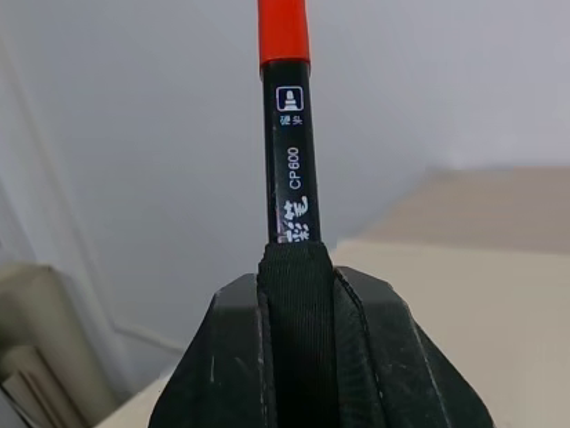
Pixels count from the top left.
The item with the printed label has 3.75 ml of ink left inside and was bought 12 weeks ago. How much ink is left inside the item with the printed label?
3.75 ml
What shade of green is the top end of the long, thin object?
It's red, not green
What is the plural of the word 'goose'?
The plural of 'goose' is 'geese'.
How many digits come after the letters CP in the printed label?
There are three digits after the letters.
how far the marker at <283, 113> from the surface at <373, 380>
Report lengths in cm. Roughly is fine. Reply in plain English.
Close to 7 centimetres.
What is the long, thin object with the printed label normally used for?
Writing or drawing
